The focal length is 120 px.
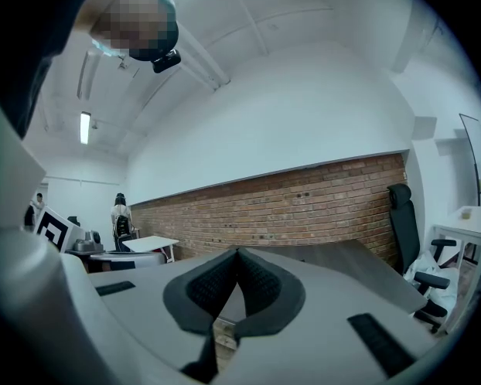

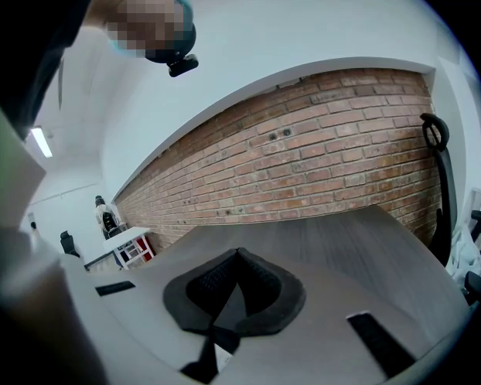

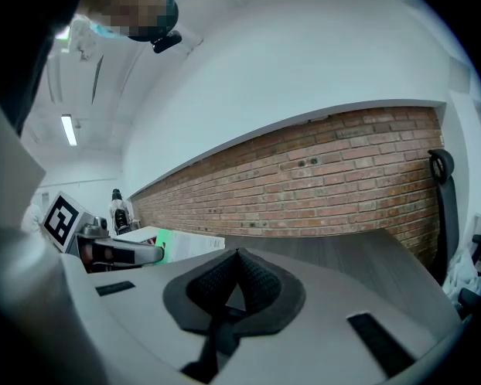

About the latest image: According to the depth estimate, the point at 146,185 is 151.4 cm from the camera.
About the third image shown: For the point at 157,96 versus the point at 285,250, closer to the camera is the point at 285,250.
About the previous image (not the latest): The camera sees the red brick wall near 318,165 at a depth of 47.3 cm.
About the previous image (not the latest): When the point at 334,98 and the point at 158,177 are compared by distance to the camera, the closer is the point at 334,98.
